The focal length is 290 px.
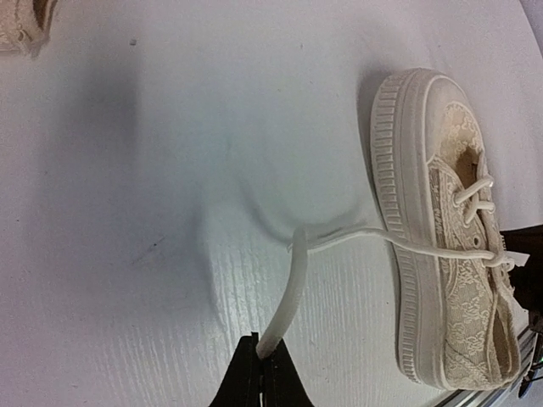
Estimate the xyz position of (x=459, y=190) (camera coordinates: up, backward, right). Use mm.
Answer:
(5, -149, 119)

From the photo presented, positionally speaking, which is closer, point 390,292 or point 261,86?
point 261,86

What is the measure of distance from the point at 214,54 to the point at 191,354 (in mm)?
176

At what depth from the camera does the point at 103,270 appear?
0.438 ft

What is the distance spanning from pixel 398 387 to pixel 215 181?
226mm

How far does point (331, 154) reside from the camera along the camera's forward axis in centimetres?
17.9

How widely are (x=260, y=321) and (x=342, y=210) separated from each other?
85 mm

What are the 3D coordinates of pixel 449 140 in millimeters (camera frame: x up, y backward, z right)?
(39, -167, 126)

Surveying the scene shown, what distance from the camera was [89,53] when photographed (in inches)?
5.28

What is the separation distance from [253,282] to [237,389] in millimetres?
98

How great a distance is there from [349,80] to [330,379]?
21.3 centimetres

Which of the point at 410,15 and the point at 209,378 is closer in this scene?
the point at 209,378

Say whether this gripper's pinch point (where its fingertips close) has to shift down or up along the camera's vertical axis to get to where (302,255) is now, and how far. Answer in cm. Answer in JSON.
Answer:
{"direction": "up", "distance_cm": 1.8}

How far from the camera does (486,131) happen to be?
0.248 meters

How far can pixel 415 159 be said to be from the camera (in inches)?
5.97

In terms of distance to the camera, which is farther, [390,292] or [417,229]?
[390,292]

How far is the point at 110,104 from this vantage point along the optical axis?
13.8cm

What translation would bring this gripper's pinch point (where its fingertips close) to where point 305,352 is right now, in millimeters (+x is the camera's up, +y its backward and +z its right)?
(-48, -73, 26)

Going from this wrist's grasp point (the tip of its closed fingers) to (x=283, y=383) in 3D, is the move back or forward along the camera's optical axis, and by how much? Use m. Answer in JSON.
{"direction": "back", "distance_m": 0.031}

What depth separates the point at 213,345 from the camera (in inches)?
5.90

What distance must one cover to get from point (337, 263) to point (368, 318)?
0.052 meters

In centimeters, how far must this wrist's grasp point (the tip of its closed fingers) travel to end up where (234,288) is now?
6.4

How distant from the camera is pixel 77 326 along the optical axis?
0.126 meters

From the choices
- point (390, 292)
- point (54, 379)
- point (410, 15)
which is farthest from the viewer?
point (410, 15)

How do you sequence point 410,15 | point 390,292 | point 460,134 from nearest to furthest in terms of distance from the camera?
point 460,134
point 390,292
point 410,15

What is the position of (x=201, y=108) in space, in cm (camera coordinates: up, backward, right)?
(5.0, -15.4, -3.5)

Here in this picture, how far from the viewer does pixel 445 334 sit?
148 mm
